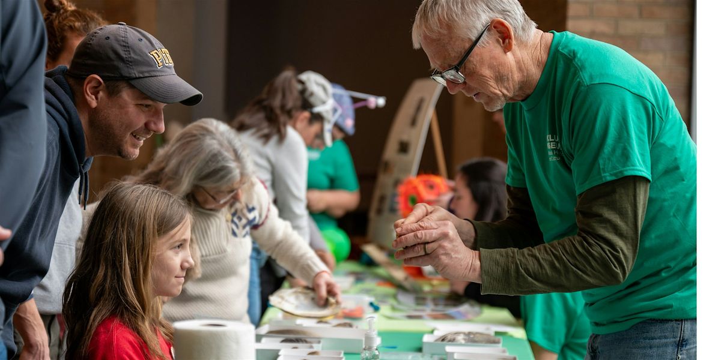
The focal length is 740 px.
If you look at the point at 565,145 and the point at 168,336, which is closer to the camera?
the point at 565,145

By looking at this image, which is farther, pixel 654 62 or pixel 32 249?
pixel 654 62

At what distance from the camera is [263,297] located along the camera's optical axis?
12.2ft

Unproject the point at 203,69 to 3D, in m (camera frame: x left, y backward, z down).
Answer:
(1.42, -6.66, -1.00)

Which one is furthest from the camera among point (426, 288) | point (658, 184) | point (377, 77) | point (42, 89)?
point (377, 77)

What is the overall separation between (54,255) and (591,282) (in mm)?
1502

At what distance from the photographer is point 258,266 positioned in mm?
3395

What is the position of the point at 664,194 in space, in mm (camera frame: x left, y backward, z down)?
(-641, -1549, 30)

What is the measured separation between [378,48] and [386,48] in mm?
73

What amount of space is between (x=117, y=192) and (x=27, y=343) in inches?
18.8

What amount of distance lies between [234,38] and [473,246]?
5.40 metres

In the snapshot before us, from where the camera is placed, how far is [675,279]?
1.61 m

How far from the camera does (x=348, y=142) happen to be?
22.7 feet

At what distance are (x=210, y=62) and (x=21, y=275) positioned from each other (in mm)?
5508

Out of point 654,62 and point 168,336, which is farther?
point 654,62

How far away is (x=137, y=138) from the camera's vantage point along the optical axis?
1653 mm

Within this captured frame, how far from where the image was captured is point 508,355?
2039mm

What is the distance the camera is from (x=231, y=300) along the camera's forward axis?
267 cm

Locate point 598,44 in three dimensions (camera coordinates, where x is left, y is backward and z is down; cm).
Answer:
(-51, -159, -29)

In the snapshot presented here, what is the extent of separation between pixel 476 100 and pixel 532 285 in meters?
0.48

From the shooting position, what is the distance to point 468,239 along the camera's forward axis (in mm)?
1846

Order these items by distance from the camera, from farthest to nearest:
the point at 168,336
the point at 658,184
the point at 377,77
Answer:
1. the point at 377,77
2. the point at 168,336
3. the point at 658,184

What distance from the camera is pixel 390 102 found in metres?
6.82
